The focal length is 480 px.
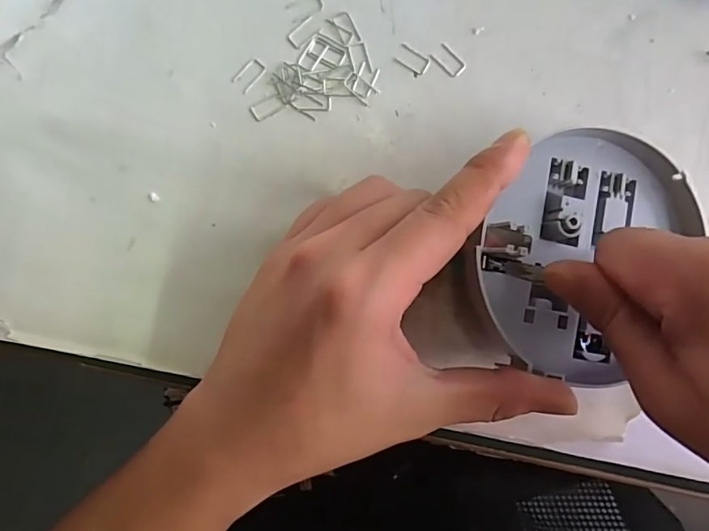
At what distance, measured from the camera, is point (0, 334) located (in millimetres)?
219

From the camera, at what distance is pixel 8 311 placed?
0.724 ft

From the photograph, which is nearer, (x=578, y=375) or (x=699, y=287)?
(x=699, y=287)

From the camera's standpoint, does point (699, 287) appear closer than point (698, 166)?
Yes

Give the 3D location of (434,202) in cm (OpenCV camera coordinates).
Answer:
(2.9, -2.2, 17.3)

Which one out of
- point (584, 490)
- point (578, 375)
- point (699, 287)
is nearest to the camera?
point (699, 287)

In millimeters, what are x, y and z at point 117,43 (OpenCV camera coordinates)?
(-112, -105, 229)

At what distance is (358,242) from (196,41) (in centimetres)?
13.7

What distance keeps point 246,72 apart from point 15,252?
137mm

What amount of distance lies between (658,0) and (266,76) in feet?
0.618

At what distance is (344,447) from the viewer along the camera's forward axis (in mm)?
174

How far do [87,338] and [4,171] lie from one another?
0.289ft

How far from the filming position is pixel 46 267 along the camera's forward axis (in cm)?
22.4

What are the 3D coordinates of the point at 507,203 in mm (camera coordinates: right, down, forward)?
(64, -26, 201)

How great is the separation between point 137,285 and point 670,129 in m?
0.260

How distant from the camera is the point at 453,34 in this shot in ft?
0.748

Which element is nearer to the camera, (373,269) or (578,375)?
(373,269)

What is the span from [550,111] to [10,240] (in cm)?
26.1

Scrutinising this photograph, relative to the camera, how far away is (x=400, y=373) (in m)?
0.171

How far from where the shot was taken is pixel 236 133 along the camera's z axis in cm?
22.7

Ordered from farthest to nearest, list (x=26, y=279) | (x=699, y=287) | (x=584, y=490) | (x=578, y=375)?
(x=584, y=490)
(x=26, y=279)
(x=578, y=375)
(x=699, y=287)

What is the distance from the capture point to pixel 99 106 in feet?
0.746

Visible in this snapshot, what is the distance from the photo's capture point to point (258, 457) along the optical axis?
17.5cm
